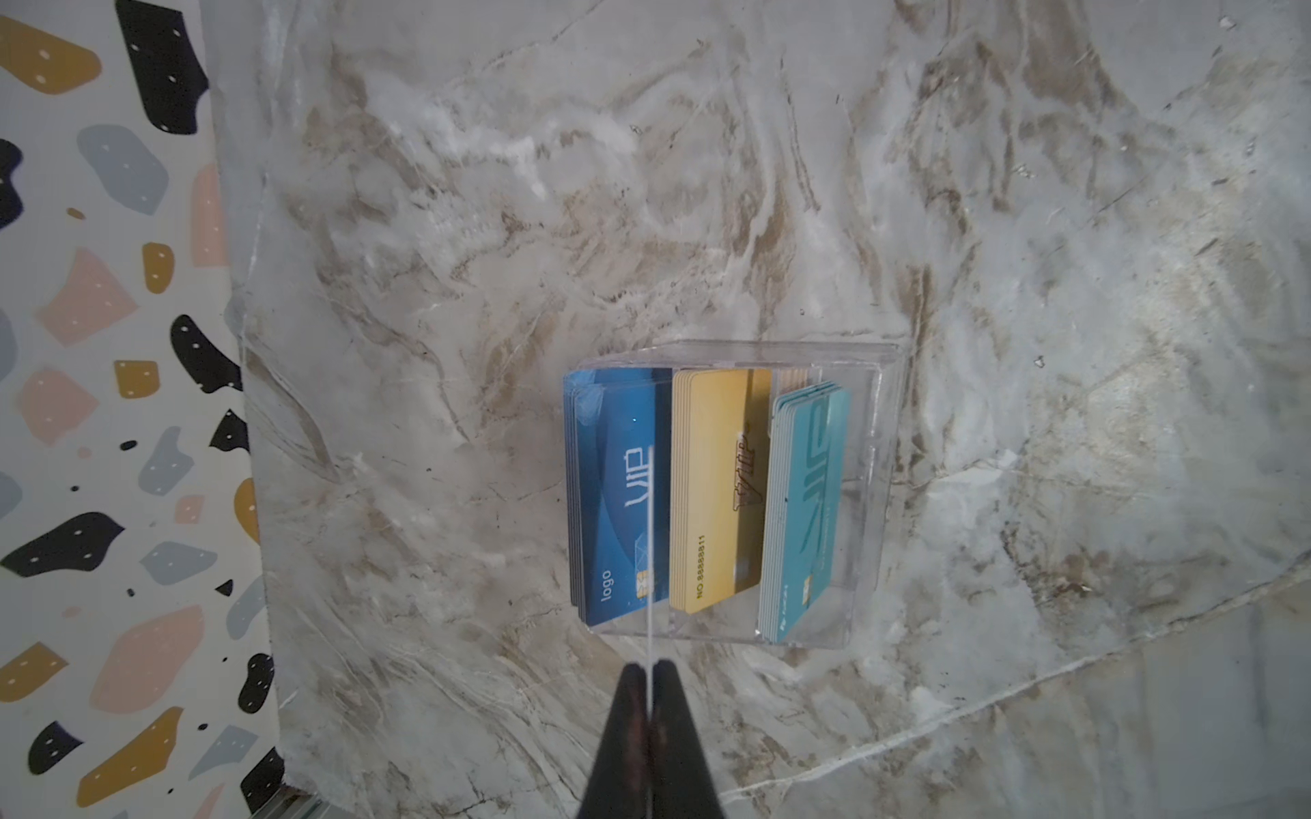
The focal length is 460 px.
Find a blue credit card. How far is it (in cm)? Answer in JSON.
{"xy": [616, 419], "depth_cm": 15.8}
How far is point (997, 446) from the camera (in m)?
0.186
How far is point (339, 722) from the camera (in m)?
0.343
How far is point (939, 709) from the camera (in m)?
0.217
